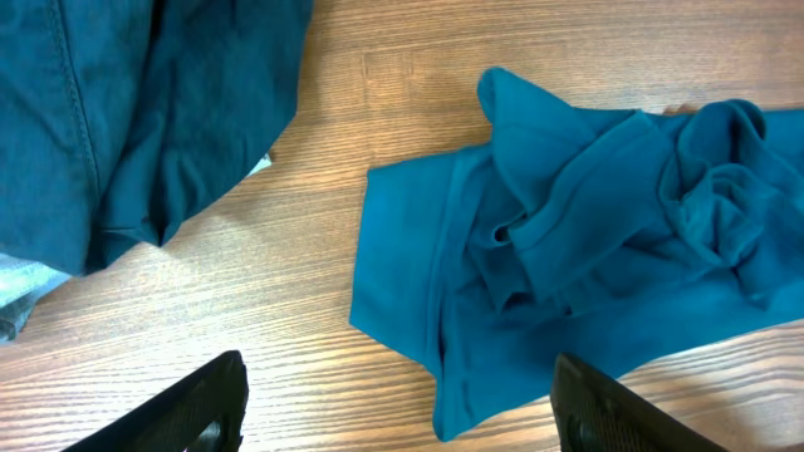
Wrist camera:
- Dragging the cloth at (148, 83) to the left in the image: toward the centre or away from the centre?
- away from the centre
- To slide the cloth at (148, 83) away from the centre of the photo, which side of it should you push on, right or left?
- right
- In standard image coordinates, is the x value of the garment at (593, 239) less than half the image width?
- no
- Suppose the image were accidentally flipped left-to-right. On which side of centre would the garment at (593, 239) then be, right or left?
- left
